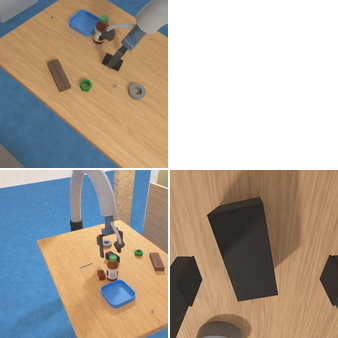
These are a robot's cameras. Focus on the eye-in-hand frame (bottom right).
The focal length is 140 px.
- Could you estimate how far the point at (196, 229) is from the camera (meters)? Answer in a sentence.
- The scene depth at the point at (196, 229) is 0.120 m.
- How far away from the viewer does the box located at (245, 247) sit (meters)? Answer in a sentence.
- The camera is separated from the box located at (245, 247) by 0.090 m.
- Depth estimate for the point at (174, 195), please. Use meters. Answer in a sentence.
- Judging by eye, the point at (174, 195) is 0.108 m from the camera.
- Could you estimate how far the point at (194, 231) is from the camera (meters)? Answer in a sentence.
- The scene depth at the point at (194, 231) is 0.121 m.
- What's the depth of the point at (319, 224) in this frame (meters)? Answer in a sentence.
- The distance from the camera to the point at (319, 224) is 0.120 m.
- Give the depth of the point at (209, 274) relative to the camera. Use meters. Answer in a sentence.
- In this image, the depth of the point at (209, 274) is roughly 0.143 m.
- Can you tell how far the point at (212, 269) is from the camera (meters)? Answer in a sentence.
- The scene depth at the point at (212, 269) is 0.140 m.
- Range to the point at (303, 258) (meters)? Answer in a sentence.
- From the viewpoint of this photo, the point at (303, 258) is 0.136 m away.
